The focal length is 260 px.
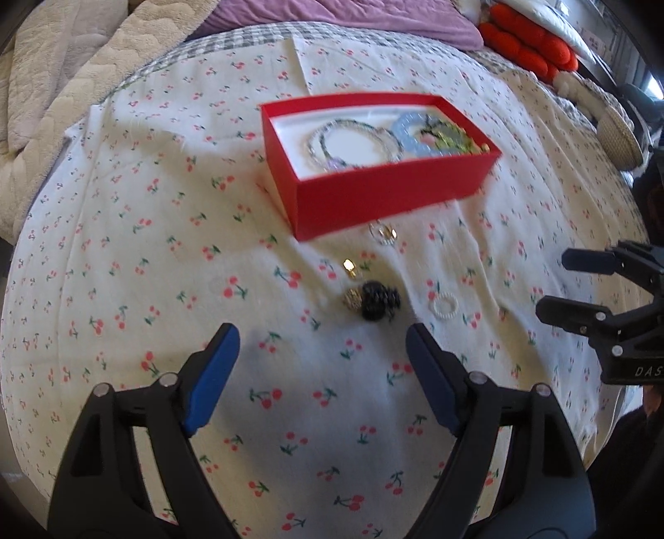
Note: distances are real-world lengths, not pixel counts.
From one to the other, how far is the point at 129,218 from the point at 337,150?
17.9 cm

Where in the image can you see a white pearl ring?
(443, 306)

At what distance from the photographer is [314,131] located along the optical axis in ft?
0.569

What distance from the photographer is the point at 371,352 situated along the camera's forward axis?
143 millimetres

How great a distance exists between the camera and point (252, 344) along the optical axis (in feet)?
0.456

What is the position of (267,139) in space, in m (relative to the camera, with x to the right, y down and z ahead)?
(-0.039, -0.089, 0.170)

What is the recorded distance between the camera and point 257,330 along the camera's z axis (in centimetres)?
14.3

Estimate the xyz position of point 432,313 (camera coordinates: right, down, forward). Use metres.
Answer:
(0.073, 0.034, 0.154)

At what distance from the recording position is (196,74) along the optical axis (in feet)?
0.788

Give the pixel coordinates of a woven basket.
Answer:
[618,137]

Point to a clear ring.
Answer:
(383,234)

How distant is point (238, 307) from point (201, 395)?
8.0cm

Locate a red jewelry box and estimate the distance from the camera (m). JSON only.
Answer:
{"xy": [390, 194], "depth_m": 0.161}

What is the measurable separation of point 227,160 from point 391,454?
239mm

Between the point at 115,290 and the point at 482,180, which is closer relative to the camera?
the point at 115,290

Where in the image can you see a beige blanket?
(62, 70)

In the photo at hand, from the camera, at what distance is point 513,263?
171mm

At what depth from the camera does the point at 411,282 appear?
162 millimetres

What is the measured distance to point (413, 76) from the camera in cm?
29.1

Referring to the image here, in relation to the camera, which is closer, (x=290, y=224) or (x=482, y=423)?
(x=482, y=423)

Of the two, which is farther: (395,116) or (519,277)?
(395,116)

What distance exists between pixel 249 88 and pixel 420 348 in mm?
316
